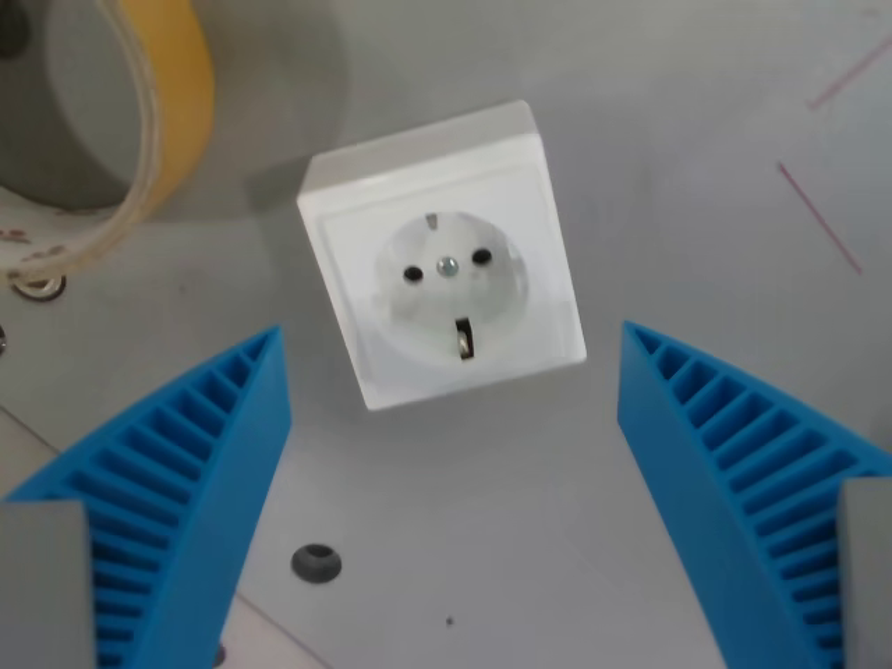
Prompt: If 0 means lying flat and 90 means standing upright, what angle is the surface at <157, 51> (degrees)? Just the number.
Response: 90

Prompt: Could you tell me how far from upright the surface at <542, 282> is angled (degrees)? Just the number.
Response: 72

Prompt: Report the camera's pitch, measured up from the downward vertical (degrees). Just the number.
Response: 24

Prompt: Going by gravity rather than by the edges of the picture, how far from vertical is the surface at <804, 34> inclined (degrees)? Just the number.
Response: 90

